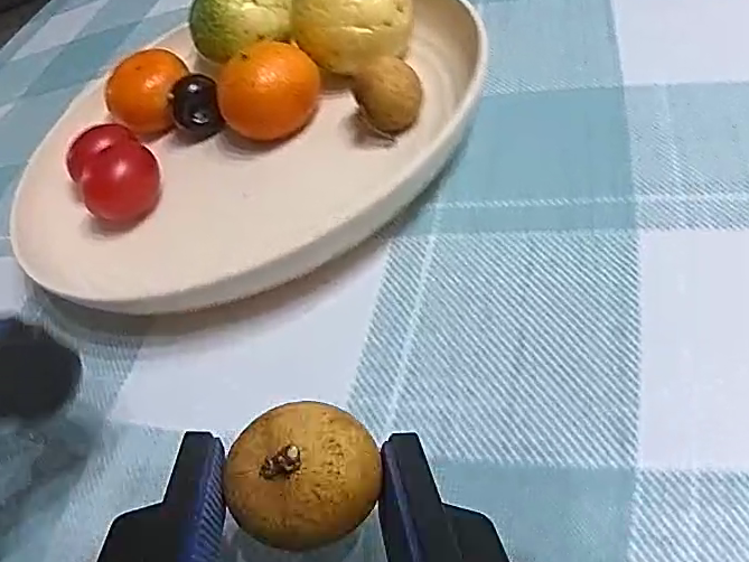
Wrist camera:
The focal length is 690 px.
the dark plum distance to camera: 28 cm
depth at the small brown fruit located at [387, 92]: 23 cm
the green fruit located at [239, 13] range from camera: 28 cm
yellow fruit (x, y): [354, 17]
